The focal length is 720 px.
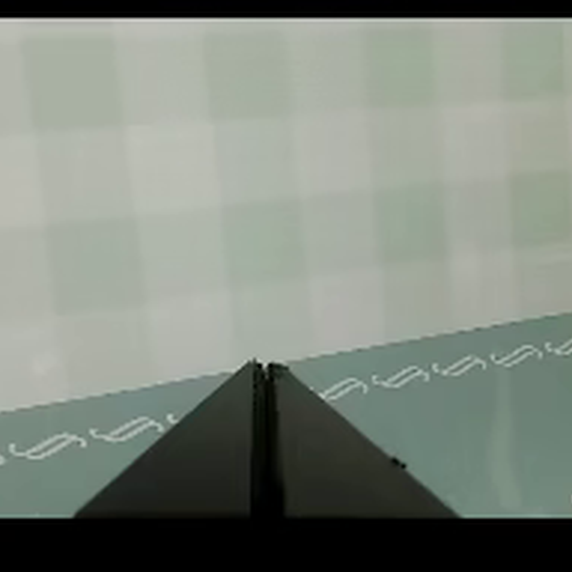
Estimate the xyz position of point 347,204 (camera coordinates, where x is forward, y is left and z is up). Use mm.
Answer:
(348, -30, 40)

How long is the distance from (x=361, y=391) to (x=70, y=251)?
0.157 meters

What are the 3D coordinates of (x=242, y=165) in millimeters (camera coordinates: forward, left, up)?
(330, 20, 56)

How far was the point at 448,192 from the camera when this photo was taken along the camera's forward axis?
14.33 inches

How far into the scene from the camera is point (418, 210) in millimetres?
360

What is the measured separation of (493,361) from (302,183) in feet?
0.468

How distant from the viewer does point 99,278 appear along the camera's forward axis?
12.44 inches

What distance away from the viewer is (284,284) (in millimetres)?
342

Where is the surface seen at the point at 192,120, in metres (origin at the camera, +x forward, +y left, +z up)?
(0.321, 0.042, 0.074)

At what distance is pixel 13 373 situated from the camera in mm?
309

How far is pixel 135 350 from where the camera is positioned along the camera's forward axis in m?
0.324

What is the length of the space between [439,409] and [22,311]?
8.37 inches

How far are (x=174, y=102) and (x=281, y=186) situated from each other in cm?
6.2

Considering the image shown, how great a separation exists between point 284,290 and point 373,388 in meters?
0.070

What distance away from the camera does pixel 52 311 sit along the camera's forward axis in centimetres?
31.1

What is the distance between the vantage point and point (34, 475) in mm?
316

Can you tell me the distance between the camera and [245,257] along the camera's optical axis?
1.100ft

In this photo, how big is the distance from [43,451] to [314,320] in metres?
0.138
